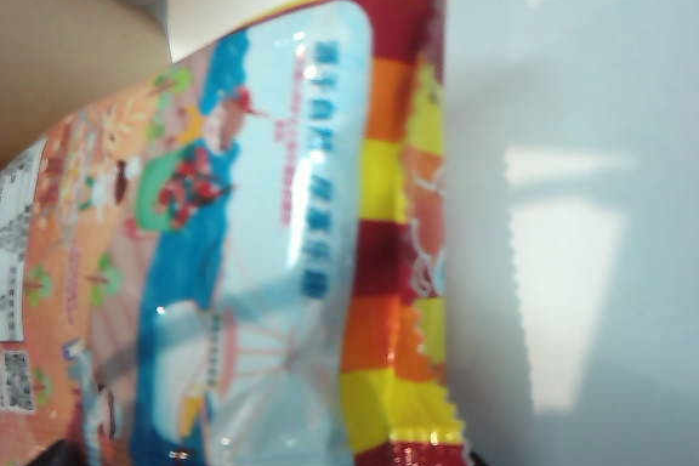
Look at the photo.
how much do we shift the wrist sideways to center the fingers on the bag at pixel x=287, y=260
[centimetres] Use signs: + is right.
0.5
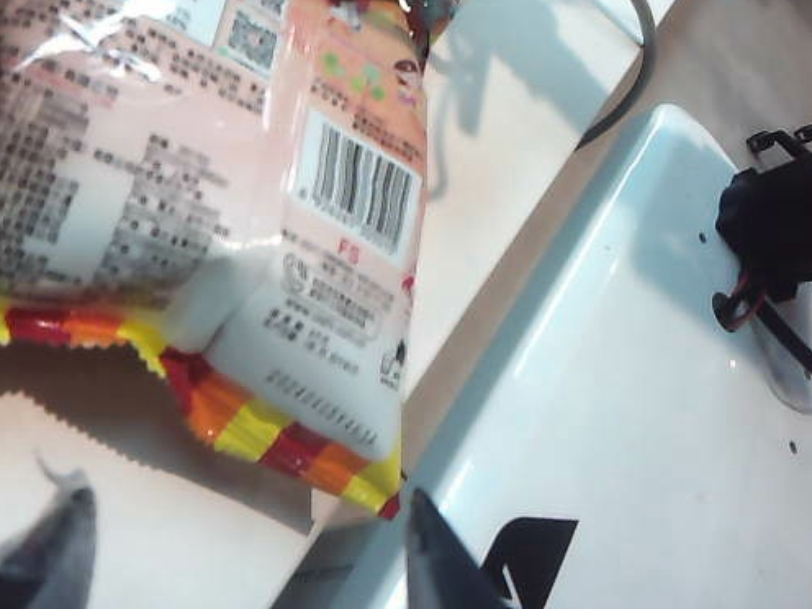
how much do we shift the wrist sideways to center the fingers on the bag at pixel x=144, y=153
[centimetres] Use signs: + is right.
-2.5
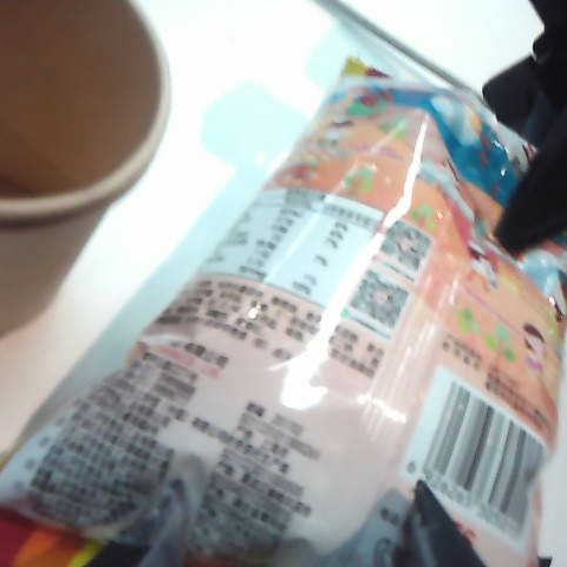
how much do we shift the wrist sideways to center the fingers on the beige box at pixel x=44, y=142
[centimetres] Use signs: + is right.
-8.3
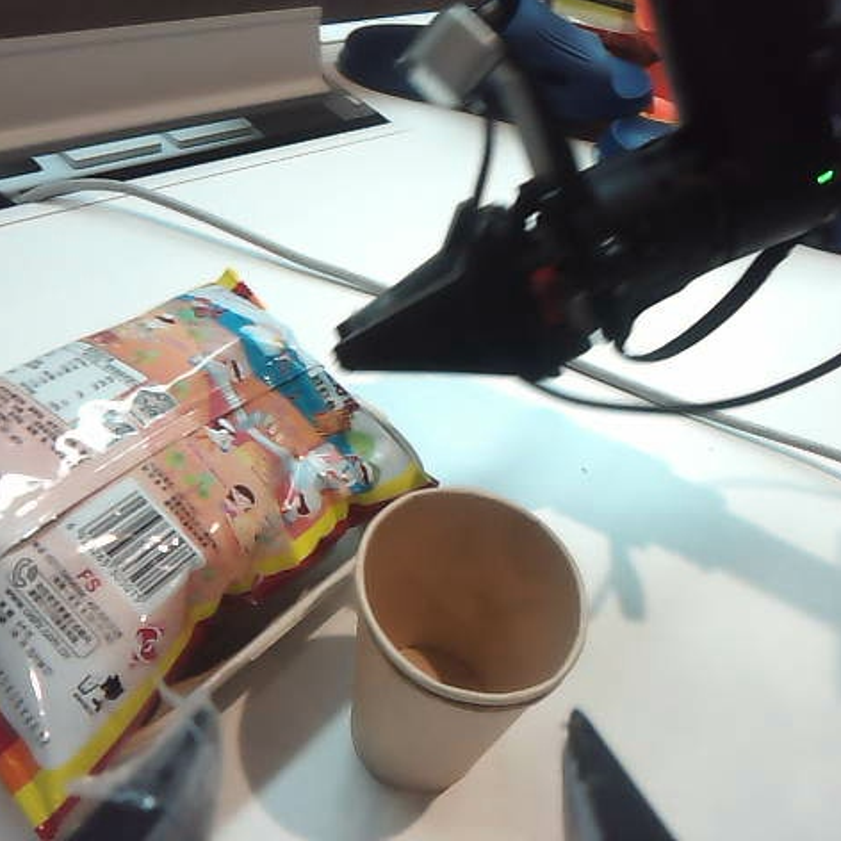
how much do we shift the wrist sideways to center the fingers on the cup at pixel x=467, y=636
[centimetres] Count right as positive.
0.8
